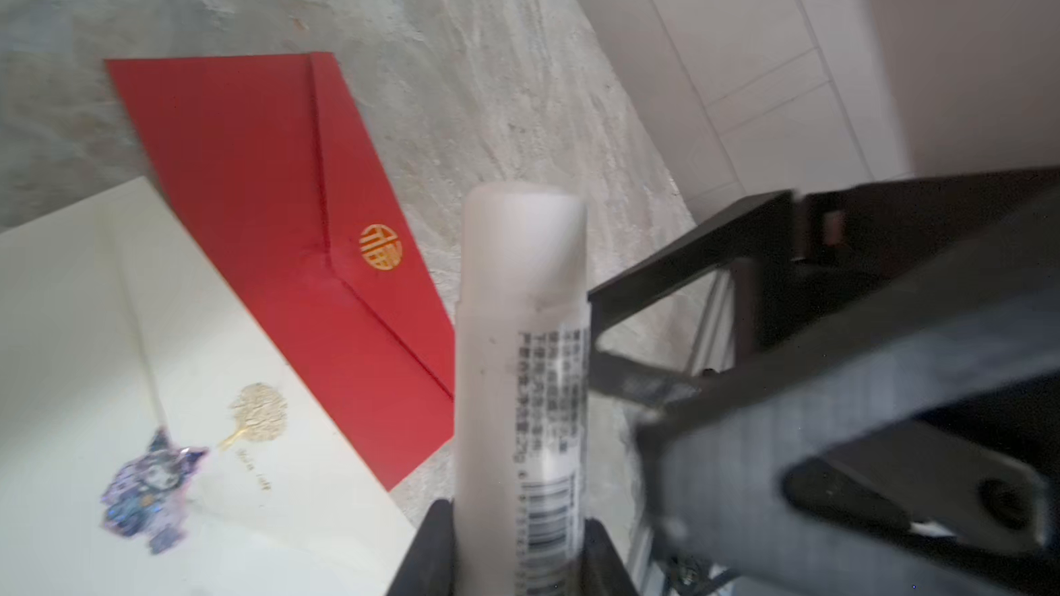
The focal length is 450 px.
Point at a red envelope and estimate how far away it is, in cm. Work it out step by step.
Location: (253, 135)
Opposite edges: (229, 284), (398, 205)
Apparent size = sqrt((398 - 229)**2 + (284 - 205)**2) = 187 px
Real size ~ 9.8 cm
Depth = focal length * real size / apparent size = 450 * 9.8 / 187 = 23.6 cm
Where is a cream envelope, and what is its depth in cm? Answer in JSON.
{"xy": [29, 390], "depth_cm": 15.5}
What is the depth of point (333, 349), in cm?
22.7
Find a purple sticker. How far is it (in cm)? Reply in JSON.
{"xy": [145, 491], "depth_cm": 16.8}
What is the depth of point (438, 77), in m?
0.33
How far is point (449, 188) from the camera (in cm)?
30.9
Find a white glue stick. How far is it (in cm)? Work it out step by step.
Location: (523, 298)
Opposite edges: (456, 413), (586, 414)
Apparent size = sqrt((586 - 456)**2 + (414 - 413)**2) = 130 px
Real size ~ 2.3 cm
Depth = focal length * real size / apparent size = 450 * 2.3 / 130 = 8.0 cm
